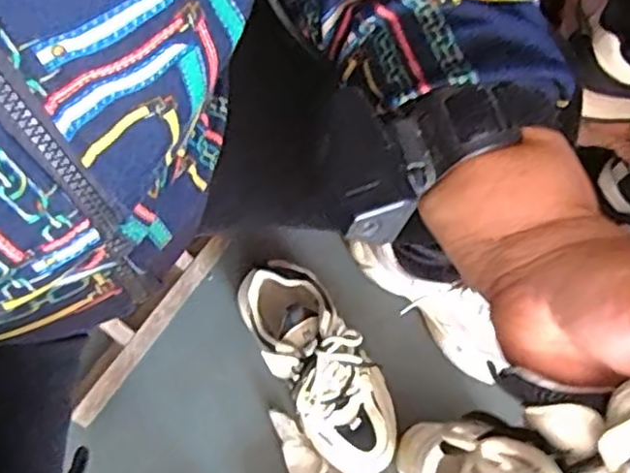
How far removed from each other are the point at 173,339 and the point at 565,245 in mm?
587

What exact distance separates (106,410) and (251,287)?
0.203m

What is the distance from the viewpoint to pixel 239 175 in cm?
42.2

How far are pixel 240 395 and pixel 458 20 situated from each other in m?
0.563

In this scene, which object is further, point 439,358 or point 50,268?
point 439,358

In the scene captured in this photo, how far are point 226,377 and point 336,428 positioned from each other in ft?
0.481

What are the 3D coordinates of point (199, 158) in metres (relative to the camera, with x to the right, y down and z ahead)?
(-0.066, -0.044, 0.380)

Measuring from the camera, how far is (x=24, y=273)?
245 mm

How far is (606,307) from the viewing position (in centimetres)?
24.8

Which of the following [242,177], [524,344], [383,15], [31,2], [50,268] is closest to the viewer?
[31,2]

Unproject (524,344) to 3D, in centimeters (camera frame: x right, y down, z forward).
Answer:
(8.6, 4.4, 27.3)

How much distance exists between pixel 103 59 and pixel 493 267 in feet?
0.583

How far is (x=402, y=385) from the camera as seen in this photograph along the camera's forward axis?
0.789 m

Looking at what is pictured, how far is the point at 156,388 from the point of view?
739 mm

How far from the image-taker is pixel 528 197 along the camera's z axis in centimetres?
26.9

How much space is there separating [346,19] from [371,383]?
0.493m

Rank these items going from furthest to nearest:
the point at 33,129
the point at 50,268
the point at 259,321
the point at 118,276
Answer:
1. the point at 259,321
2. the point at 118,276
3. the point at 50,268
4. the point at 33,129

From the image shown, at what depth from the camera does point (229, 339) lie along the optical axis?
786 mm

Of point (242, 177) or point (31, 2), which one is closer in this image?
point (31, 2)

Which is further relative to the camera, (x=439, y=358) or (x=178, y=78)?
(x=439, y=358)

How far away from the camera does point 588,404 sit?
26.3cm

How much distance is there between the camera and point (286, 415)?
29.50 inches

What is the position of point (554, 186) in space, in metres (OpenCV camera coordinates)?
(0.098, -0.020, 0.271)
